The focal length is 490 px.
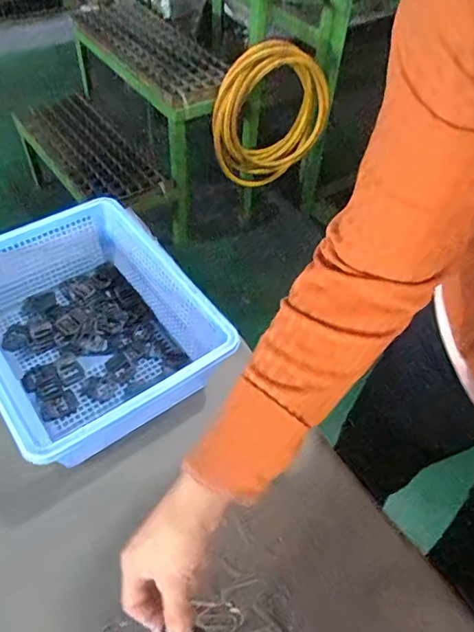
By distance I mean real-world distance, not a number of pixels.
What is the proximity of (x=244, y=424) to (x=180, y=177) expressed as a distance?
126.7 centimetres

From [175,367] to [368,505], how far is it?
276mm

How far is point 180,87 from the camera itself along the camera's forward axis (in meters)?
1.34

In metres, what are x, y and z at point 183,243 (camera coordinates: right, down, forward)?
(-0.179, -0.240, 1.640)

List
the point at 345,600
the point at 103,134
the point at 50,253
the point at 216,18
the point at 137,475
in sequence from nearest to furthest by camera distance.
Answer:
the point at 345,600, the point at 137,475, the point at 50,253, the point at 103,134, the point at 216,18

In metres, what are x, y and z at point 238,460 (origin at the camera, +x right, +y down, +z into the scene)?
(0.001, 0.107, 0.364)

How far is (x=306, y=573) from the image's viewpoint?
0.49m

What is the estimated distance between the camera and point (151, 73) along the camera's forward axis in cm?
139.8

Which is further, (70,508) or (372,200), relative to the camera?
(70,508)

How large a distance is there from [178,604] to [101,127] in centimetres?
168.0

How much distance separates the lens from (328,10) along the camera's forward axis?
1.40 meters

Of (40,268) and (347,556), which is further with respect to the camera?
(40,268)

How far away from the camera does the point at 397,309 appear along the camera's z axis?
36.4 centimetres

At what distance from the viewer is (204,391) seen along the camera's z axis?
1.979 ft

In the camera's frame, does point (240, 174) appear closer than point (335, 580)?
No

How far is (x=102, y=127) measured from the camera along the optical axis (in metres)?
1.73

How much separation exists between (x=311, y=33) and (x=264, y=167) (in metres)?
0.40

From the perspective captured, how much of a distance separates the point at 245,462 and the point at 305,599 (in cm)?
20.5

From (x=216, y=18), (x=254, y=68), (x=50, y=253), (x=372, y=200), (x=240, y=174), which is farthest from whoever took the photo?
(x=216, y=18)

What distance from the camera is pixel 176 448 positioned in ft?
1.84

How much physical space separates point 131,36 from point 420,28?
1538mm

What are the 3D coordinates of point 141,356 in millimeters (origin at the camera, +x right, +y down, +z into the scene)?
(-123, 51, 632)

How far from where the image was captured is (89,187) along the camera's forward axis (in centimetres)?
143.4
